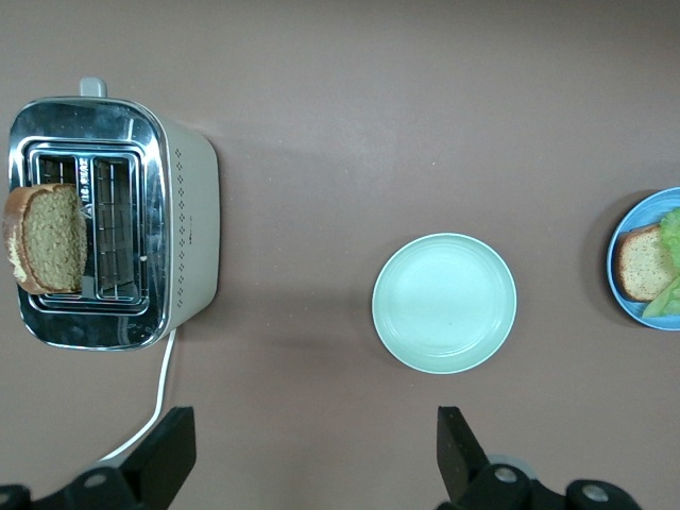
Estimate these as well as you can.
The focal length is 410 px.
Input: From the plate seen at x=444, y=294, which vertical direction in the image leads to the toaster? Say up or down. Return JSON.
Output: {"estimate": "up"}
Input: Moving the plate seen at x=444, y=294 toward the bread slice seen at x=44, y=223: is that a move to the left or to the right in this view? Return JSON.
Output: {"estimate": "left"}
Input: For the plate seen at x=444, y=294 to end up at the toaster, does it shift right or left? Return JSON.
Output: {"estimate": "left"}
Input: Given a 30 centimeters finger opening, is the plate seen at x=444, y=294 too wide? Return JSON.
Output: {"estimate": false}
